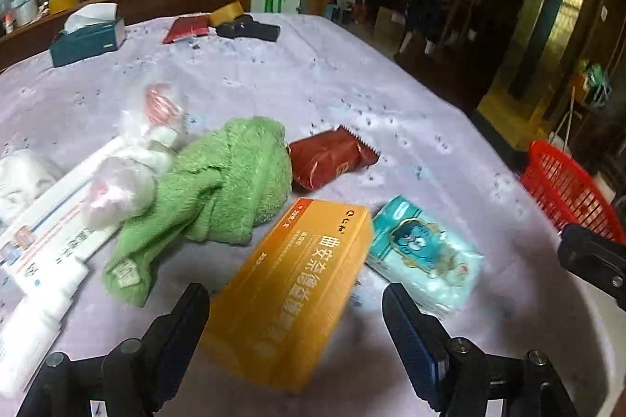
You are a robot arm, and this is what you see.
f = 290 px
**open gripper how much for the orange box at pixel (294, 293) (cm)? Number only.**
5.4

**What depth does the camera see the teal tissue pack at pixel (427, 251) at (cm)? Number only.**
15.9

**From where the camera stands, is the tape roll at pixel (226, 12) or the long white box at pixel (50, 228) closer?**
long white box

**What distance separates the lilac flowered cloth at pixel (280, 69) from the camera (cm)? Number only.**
34.9

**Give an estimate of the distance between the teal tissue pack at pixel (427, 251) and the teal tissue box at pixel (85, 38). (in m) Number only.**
0.597

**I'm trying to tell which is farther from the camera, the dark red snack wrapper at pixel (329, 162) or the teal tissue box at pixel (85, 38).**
teal tissue box

